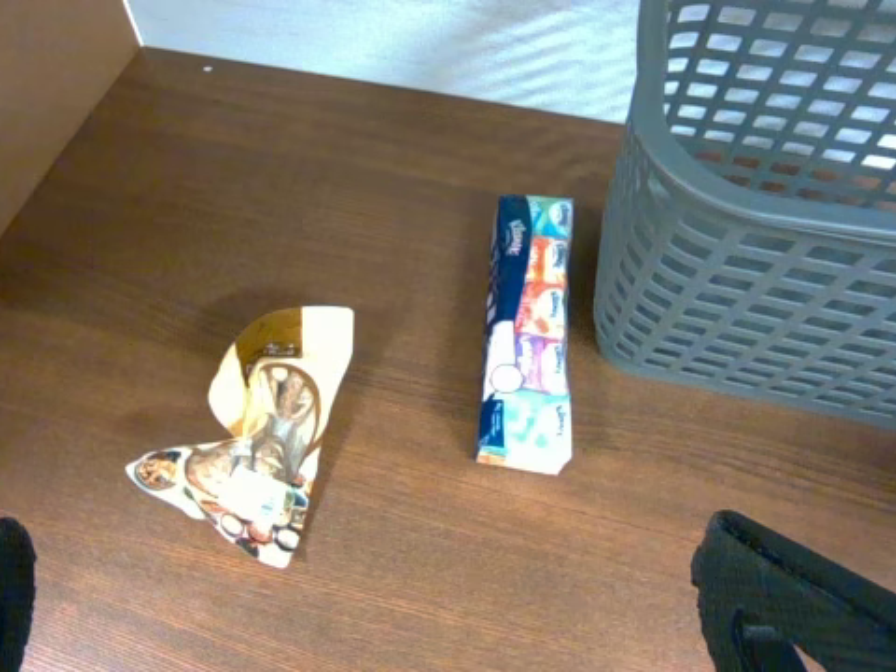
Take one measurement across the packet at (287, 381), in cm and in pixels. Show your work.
Real size ≈ 20.1 cm
Edges: (204, 520), (333, 306)
Apparent size = √((333 - 204)² + (520 - 306)²) = 250 px
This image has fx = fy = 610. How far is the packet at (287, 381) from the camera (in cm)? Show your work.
Depth = focal length × real size / apparent size = 610 × 20.1 / 250 = 49.0 cm
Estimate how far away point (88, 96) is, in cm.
73.9
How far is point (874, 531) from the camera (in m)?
0.493
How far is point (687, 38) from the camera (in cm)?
54.7
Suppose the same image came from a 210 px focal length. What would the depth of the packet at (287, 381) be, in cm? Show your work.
Depth = focal length × real size / apparent size = 210 × 20.1 / 250 = 16.9 cm
